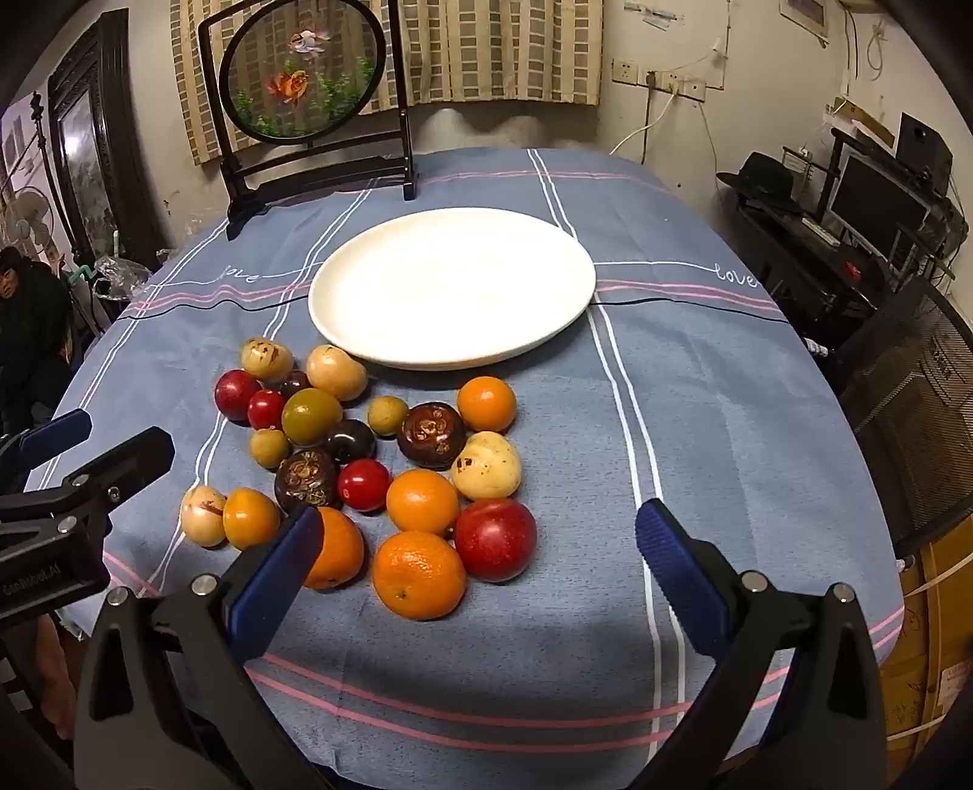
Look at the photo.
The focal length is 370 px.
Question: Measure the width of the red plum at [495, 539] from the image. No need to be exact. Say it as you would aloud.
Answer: four centimetres

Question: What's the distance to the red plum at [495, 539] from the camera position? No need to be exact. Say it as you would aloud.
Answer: sixteen centimetres

